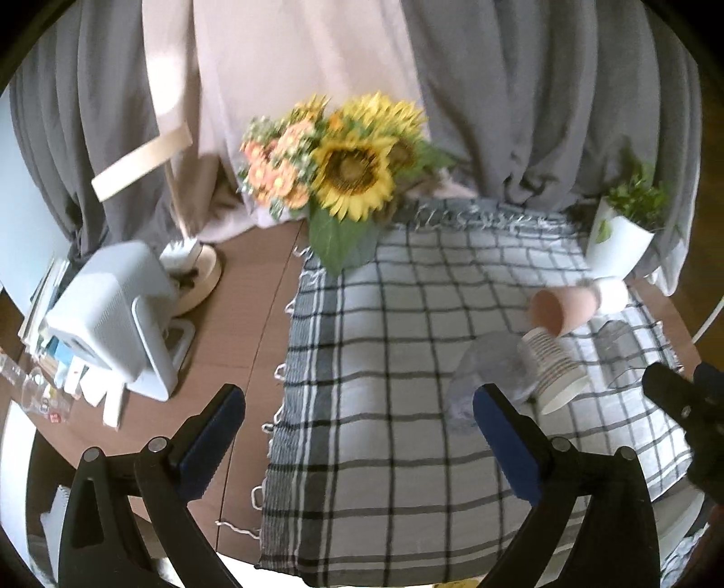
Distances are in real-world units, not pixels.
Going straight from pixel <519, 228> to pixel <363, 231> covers 41.7 centimeters.
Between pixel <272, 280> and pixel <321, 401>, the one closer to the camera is pixel <321, 401>.
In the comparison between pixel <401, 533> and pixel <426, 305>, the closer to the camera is pixel <401, 533>.
